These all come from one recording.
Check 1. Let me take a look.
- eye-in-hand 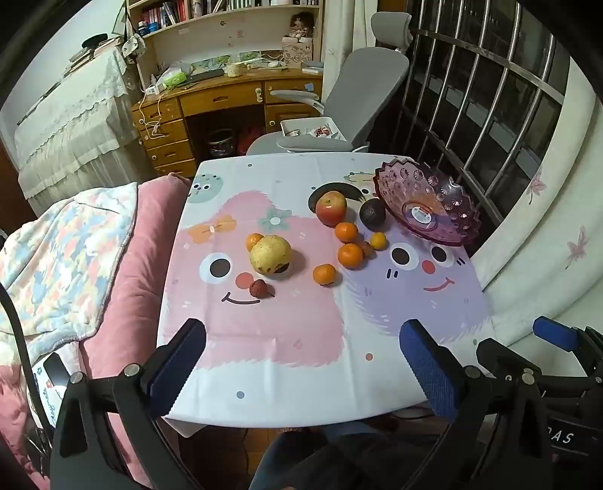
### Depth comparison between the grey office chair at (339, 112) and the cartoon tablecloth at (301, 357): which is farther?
the grey office chair

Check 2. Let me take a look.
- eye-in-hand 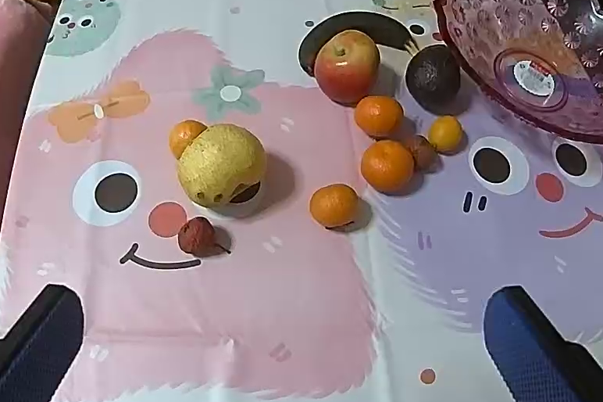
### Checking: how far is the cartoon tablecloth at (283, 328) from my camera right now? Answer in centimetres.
35.7 cm

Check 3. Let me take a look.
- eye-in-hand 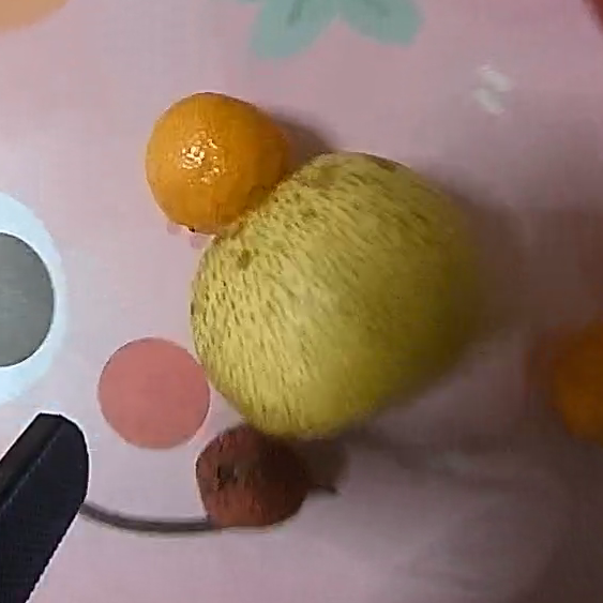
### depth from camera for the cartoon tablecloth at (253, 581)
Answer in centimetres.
18.8 cm

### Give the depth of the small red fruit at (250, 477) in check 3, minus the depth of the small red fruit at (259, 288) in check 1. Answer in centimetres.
-20.8 cm

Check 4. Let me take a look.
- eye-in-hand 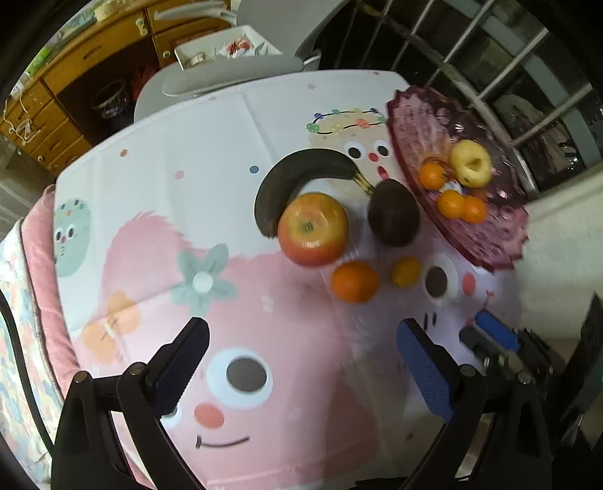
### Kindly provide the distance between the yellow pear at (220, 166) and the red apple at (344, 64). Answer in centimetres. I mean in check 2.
15.9 cm

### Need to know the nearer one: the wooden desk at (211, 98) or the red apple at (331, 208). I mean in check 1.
the red apple

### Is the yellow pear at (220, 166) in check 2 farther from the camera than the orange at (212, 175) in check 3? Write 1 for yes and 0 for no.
1

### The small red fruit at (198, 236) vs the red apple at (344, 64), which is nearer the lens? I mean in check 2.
the small red fruit

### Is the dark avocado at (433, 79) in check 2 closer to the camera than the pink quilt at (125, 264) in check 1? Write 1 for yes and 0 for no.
1

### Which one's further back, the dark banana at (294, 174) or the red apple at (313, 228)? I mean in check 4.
the dark banana

